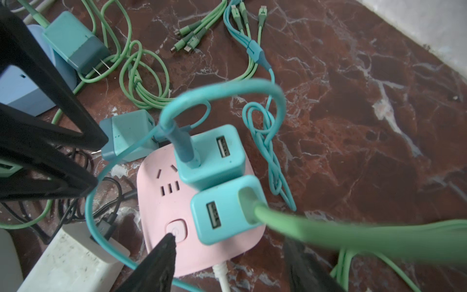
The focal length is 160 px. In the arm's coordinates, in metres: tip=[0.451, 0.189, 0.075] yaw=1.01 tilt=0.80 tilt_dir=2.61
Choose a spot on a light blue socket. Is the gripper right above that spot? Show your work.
Light blue socket: pixel (218, 169)
Where the gripper would land: (225, 241)
Error right in the image ≈ -0.004 m
Error up in the image ≈ 0.036 m
Image right, in the arm's axes = (cos(yaw), sin(yaw)) = (cos(1.01), sin(1.01)) = (0.532, 0.847)
Image up, in the arm's axes = (-sin(yaw), cos(yaw)) = (-0.847, 0.532)
Move = error right × image right + error up × image up = -0.004 × (0.532, 0.847) + 0.036 × (-0.847, 0.532) = (-0.033, 0.016) m
Target = tip + move = (0.451, 0.189) + (-0.033, 0.016) = (0.418, 0.205) m
Length of the move = √((-0.033)² + 0.016²) = 0.037 m
Lined up (within 0.02 m)? 0.037 ≥ 0.02, so no
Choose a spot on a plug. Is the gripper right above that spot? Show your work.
Plug: pixel (221, 206)
Where the gripper would land: (225, 241)
Error right in the image ≈ -0.002 m
Error up in the image ≈ 0.018 m
Image right, in the arm's axes = (cos(yaw), sin(yaw)) = (cos(1.01), sin(1.01)) = (0.532, 0.847)
Image up, in the arm's axes = (-sin(yaw), cos(yaw)) = (-0.847, 0.532)
Move = error right × image right + error up × image up = -0.002 × (0.532, 0.847) + 0.018 × (-0.847, 0.532) = (-0.016, 0.008) m
Target = tip + move = (0.451, 0.189) + (-0.016, 0.008) = (0.435, 0.197) m
Length of the move = √((-0.016)² + 0.008²) = 0.018 m
Lined up (within 0.02 m)? 0.018 < 0.02, so yes
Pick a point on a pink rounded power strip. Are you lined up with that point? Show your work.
Pink rounded power strip: pixel (164, 195)
Where the gripper would land: (225, 241)
Error right in the image ≈ -0.053 m
Error up in the image ≈ 0.027 m
Image right, in the arm's axes = (cos(yaw), sin(yaw)) = (cos(1.01), sin(1.01)) = (0.532, 0.847)
Image up, in the arm's axes = (-sin(yaw), cos(yaw)) = (-0.847, 0.532)
Move = error right × image right + error up × image up = -0.053 × (0.532, 0.847) + 0.027 × (-0.847, 0.532) = (-0.051, -0.031) m
Target = tip + move = (0.451, 0.189) + (-0.051, -0.031) = (0.400, 0.158) m
Length of the move = √((-0.051)² + (-0.031)²) = 0.060 m
Lined up (within 0.02 m)? 0.060 ≥ 0.02, so no
